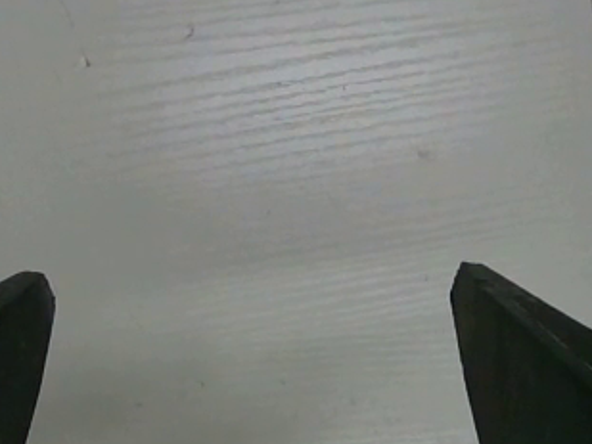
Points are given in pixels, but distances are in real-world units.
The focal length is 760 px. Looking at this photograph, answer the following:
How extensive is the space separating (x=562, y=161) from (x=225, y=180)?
0.115 m

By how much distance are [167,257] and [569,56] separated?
0.154 m

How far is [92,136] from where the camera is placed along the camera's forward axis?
0.260 m

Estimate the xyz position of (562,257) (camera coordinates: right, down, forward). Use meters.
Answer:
(0.090, 0.012, 0.260)

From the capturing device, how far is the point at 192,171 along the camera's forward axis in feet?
0.852

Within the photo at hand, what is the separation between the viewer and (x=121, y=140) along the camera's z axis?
0.260 meters

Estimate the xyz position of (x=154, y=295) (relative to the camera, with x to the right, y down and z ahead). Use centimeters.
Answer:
(-4.9, 2.5, 26.0)

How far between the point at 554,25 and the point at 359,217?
0.310ft

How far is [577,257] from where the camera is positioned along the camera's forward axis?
0.851ft

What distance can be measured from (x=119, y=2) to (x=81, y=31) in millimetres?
17

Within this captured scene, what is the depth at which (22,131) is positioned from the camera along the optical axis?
0.260 m

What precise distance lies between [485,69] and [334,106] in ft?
0.175

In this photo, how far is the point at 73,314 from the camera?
0.853ft

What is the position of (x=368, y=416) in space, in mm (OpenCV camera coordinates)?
(24, 66, 260)

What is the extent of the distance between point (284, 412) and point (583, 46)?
0.162 metres

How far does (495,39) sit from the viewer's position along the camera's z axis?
25.9cm

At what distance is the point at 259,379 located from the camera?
0.853ft

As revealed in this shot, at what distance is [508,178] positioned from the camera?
0.852 ft
